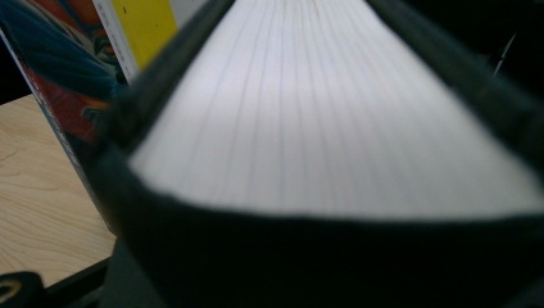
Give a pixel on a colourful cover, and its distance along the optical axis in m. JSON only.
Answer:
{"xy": [57, 84], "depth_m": 0.193}

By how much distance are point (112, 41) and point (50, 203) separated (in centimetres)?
20.6

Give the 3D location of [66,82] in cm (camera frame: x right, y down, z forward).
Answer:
(-14.5, -5.0, 19.5)

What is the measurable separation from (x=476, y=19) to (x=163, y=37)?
4.742 feet

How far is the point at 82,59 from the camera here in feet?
0.63

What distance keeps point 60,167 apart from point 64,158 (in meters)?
0.02

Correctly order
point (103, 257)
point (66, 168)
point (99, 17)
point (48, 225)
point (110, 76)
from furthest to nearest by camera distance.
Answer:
point (66, 168), point (48, 225), point (103, 257), point (110, 76), point (99, 17)

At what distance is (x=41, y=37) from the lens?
179 millimetres

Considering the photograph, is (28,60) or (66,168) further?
(66,168)

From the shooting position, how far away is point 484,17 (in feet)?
3.85

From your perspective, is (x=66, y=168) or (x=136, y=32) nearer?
(x=136, y=32)

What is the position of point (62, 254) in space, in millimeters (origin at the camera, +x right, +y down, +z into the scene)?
(-184, 89, 243)

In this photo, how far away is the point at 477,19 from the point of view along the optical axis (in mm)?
1177

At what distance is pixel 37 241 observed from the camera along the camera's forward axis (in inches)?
10.01

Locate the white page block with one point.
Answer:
[334, 116]

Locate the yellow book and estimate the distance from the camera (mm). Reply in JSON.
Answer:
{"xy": [150, 21], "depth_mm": 189}

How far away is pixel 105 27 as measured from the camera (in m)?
0.18

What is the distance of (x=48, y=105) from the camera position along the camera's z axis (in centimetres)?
19.8

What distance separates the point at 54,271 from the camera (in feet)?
0.76

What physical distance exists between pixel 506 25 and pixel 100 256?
1.67 m
